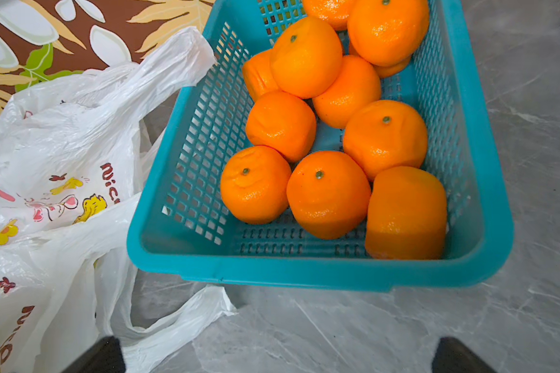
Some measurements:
Operator: Based on the photo, which is farther from the gripper's fingertips: the basket at (315, 272) or the plastic bags at (58, 143)?
Robot: the plastic bags
Operator: In relation to the oranges at (325, 108), is the plastic bags at (58, 143) right or left in the image?
Robot: left
Operator: Given the basket at (315, 272), is the oranges at (325, 108) down or up from it in the picture?
Robot: up
Operator: The basket at (315, 272) is staying where it is; to get the oranges at (325, 108) there, must it go farther from the camera or closer to it?
Robot: closer
